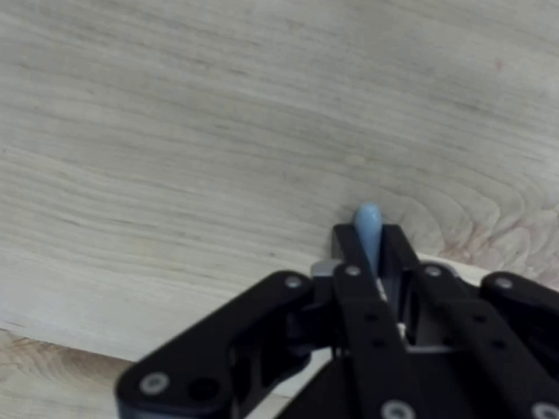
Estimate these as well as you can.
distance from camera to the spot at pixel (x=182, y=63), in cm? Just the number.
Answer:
16
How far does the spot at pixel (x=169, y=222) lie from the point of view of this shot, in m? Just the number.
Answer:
0.17
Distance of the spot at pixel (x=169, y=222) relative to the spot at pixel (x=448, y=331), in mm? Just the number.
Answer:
116
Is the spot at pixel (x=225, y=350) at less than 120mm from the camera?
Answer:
Yes.
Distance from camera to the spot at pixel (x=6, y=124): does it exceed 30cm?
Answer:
No.
